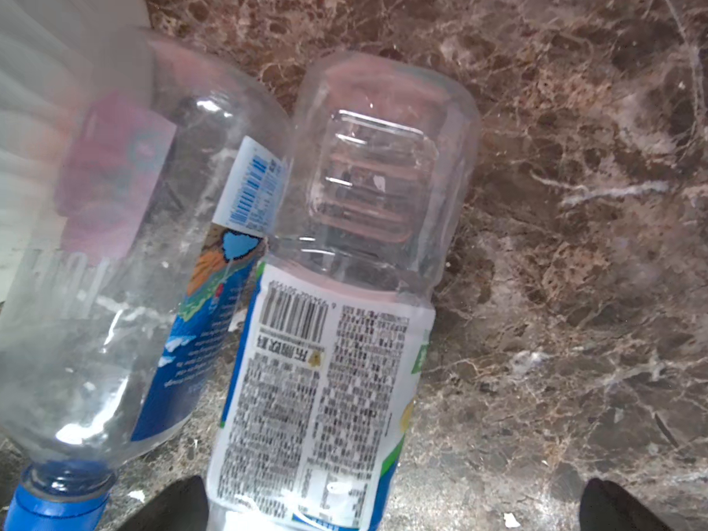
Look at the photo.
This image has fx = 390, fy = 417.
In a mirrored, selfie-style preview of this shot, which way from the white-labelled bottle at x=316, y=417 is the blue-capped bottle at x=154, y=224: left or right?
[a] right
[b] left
[a] right
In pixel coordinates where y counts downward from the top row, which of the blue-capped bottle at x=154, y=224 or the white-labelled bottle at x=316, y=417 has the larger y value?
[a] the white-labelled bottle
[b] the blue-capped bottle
[a] the white-labelled bottle
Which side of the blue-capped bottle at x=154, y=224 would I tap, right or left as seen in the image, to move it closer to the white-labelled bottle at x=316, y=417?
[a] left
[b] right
[a] left
